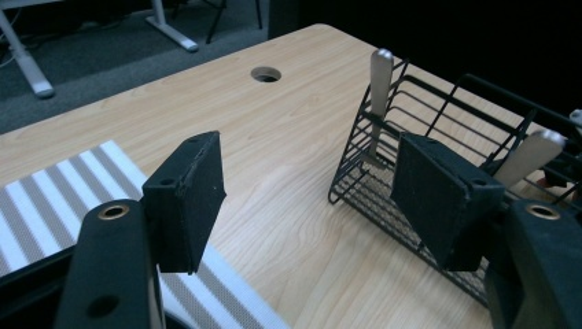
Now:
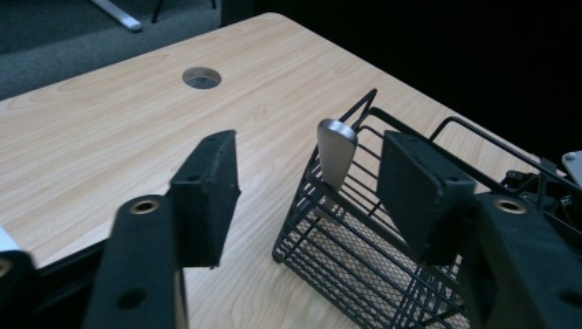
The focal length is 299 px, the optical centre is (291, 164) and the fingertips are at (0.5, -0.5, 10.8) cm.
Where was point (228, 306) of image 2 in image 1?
[296, 229]
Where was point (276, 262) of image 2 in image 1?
[331, 203]
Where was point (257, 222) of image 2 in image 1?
[315, 176]
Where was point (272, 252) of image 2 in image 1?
[328, 195]
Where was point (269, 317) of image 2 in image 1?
[327, 239]
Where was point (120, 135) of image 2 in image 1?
[208, 113]
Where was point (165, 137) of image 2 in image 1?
[241, 116]
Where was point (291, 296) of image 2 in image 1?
[343, 227]
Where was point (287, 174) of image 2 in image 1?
[337, 145]
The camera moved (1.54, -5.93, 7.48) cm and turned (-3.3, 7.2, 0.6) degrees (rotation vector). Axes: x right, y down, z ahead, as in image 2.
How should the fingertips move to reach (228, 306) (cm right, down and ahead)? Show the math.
Match in image 1: (296, 229)
Lens distortion: small
Corrected for the turn = (296, 229) rotated by (3.3, -7.2, -0.6) degrees = (259, 212)
Parallax in y = 212 - 306 = -94 px
Pixels from centre = 212 - 164 = 48 px
Depth = (focal length × move down - pixels from centre × move ahead) / parallax = (299 × (-5.93) - 48 × 7.48) / (-94) = (-1773.07 - 359.04) / (-94) = -2132.11 / (-94) = 22.7 cm
Right of the camera = (x - centre x) × depth / focal length = (228 - 291) × 22.7 / 299 = -4.8 cm
Down from the camera = (y - centre y) × depth / focal length = (306 - 164) × 22.7 / 299 = 10.8 cm
Offset = (right, down, depth) - fingertips = (-4.8, 10.8, 22.7) - (0.5, -0.5, 10.8) = (-5.3, 11.3, 11.9) cm
If I closed now, would that point be between the fingertips? no
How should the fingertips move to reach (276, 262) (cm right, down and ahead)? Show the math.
Match in image 1: (331, 203)
Lens distortion: small
Corrected for the turn = (331, 203) rotated by (3.3, -7.2, -0.6) degrees = (293, 185)
Parallax in y = 185 - 262 = -77 px
Pixels from centre = 185 - 164 = 21 px
Depth = (focal length × move down - pixels from centre × move ahead) / parallax = (299 × (-5.93) - 21 × 7.48) / (-77) = (-1773.07 - 157.08) / (-77) = -1930.15 / (-77) = 25.1 cm
Right of the camera = (x - centre x) × depth / focal length = (276 - 291) × 25.1 / 299 = -1.3 cm
Down from the camera = (y - centre y) × depth / focal length = (262 - 164) × 25.1 / 299 = 8.2 cm
Offset = (right, down, depth) - fingertips = (-1.3, 8.2, 25.1) - (0.5, -0.5, 10.8) = (-1.8, 8.7, 14.3) cm
If I closed now, would that point be between the fingertips? no
